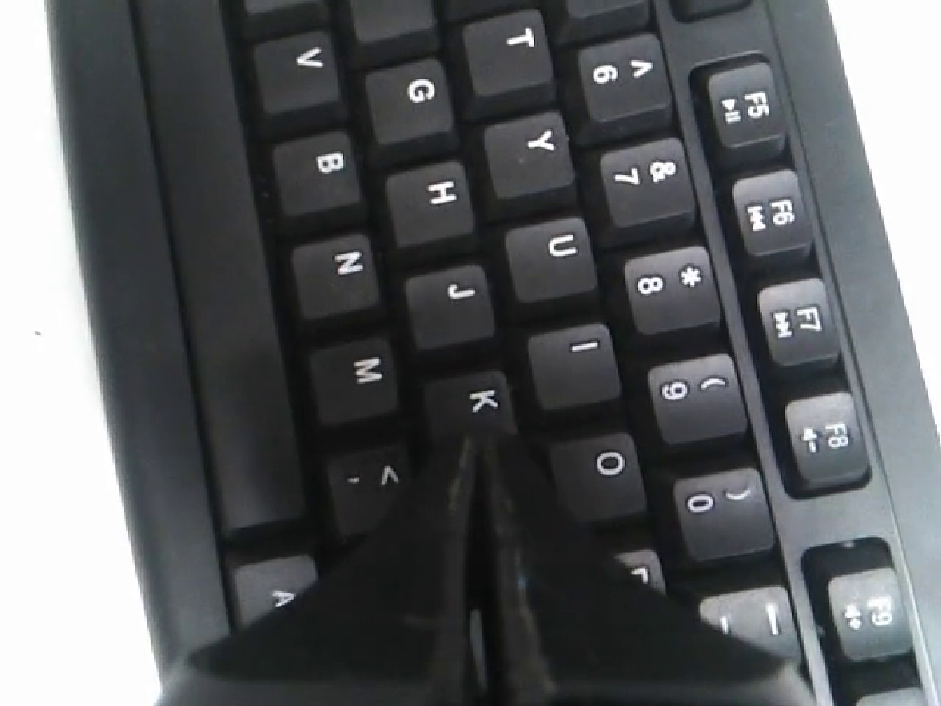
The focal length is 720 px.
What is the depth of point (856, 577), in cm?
11.7
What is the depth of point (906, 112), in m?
0.14
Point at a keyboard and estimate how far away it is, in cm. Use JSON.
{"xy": [580, 227], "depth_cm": 12.5}
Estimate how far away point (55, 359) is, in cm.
14.9
